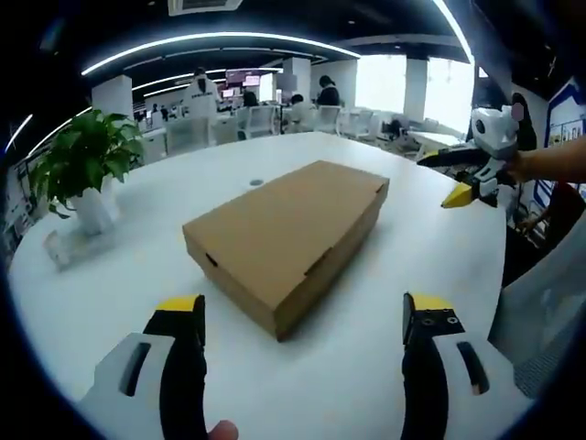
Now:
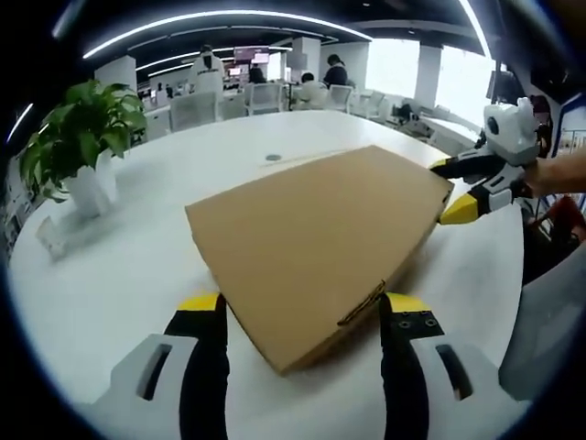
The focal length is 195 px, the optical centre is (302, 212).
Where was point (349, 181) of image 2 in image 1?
[304, 203]
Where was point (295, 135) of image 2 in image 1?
[279, 159]
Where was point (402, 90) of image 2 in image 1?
[391, 105]
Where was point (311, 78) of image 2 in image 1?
[301, 99]
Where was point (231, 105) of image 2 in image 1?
[224, 129]
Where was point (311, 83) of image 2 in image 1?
[301, 104]
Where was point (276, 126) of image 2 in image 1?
[263, 151]
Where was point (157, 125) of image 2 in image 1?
[153, 148]
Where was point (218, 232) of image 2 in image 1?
[199, 244]
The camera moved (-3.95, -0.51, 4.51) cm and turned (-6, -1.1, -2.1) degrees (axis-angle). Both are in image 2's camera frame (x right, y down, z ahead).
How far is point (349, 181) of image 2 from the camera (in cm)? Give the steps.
Same point in image 1: (304, 203)
Lens distortion: small
Without the rotation = (304, 203) rotated by (6, 1.1, 2.1) degrees = (308, 183)
Disparity in x = 308 − 349 = -41 px
Pixels from centre = 308 − 302 = 6 px
Depth = (focal length × move right − pixels from centre × move ahead) / disparity = (195 × (-3.95) − 6 × 4.51) / (-41) = (-770.25 − 27.06) / (-41) = -797.31 / (-41) = 19.4 cm
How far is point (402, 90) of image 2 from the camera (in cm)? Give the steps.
Same point in image 1: (391, 105)
Lens distortion: too large to triangulate
Depth by eye ≈ 376.7 cm
